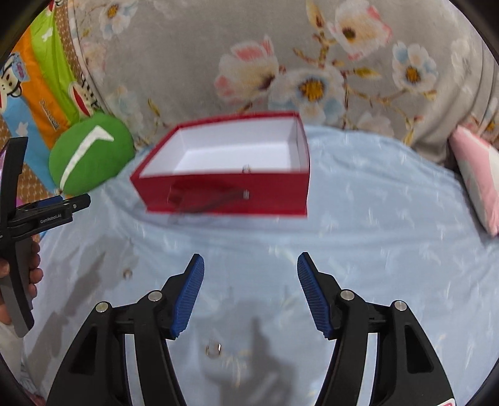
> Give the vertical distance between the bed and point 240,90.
172 millimeters.
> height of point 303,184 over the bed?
68 millimeters.
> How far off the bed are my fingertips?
117 millimeters.
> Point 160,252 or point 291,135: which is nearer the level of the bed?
Point 160,252.
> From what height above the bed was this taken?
230 millimeters.
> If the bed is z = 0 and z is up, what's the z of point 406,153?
44 millimeters.
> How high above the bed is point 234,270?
0 millimeters.
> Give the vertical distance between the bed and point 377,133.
56 millimeters.
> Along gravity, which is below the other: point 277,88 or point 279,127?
Point 279,127.
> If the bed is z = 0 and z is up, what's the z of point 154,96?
208 millimeters.
